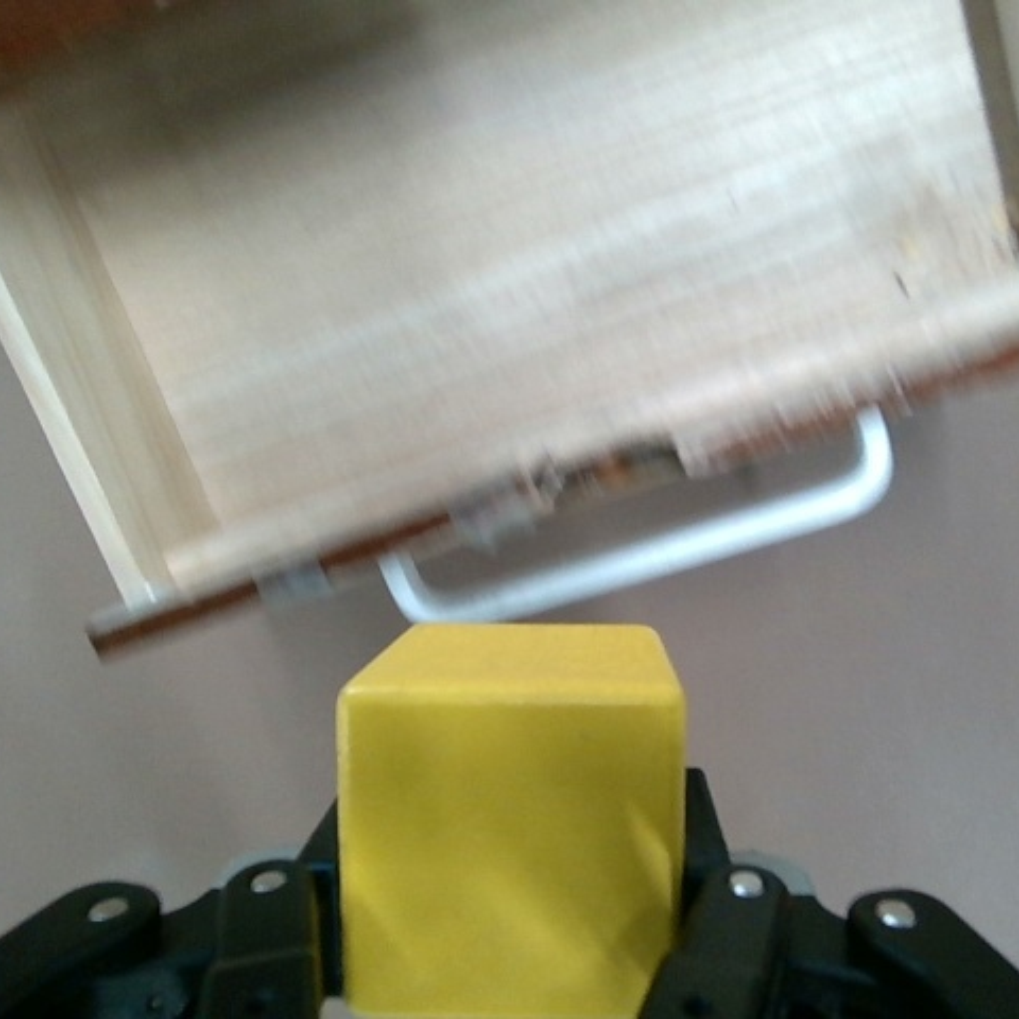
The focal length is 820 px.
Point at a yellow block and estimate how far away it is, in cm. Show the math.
Position in the image: (510, 754)
Edge pixels: (340, 820), (682, 820)
Apparent size = 682 - 340 = 342 px
True size ≈ 4.8 cm
Distance = focal length · true size / apparent size = 820 · 4.8 / 342 = 11.5 cm
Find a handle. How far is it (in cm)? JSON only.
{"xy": [826, 504], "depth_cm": 28.3}
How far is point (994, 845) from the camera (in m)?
0.426
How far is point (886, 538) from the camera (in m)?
0.402
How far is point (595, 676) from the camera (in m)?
0.120
